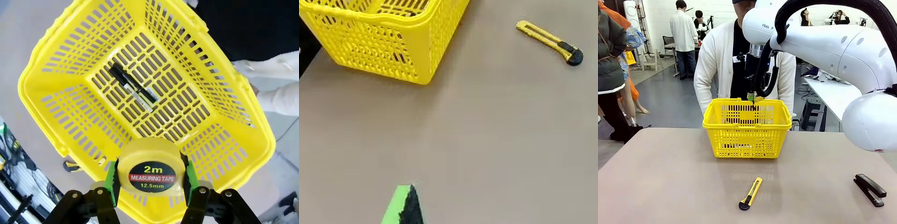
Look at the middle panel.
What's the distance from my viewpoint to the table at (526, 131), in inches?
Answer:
About 23.5 inches
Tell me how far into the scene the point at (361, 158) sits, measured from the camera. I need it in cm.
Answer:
About 60.1 centimeters
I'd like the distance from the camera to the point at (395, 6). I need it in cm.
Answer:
About 77.6 centimeters
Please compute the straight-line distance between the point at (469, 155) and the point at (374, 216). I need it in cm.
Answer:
About 16.9 centimeters
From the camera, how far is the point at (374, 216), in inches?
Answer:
About 21.6 inches
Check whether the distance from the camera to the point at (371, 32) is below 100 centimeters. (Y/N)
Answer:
Y
